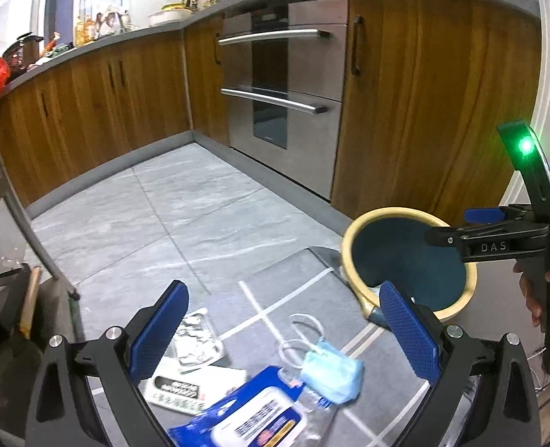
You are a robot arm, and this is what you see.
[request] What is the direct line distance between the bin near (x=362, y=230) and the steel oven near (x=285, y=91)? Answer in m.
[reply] distance from the bin near (x=362, y=230) to the steel oven near (x=285, y=91) is roughly 0.495 m
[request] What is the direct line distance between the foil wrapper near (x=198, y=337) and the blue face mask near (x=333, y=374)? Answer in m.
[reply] distance from the foil wrapper near (x=198, y=337) to the blue face mask near (x=333, y=374) is roughly 0.179 m
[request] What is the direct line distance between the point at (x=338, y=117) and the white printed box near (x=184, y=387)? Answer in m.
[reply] distance from the point at (x=338, y=117) to the white printed box near (x=184, y=387) is roughly 0.647 m
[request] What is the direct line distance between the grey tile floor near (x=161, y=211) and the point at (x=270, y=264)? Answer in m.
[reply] distance from the grey tile floor near (x=161, y=211) to the point at (x=270, y=264) is roughly 0.529 m
